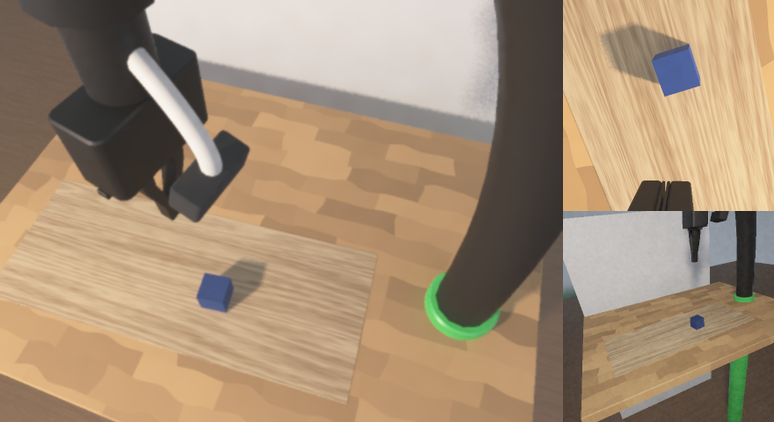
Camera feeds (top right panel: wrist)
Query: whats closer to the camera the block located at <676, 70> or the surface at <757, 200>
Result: block located at <676, 70>
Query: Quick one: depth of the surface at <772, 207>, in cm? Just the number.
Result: 38.0
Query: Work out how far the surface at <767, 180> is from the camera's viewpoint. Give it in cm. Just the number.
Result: 36.9
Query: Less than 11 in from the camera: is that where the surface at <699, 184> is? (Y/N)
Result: N.
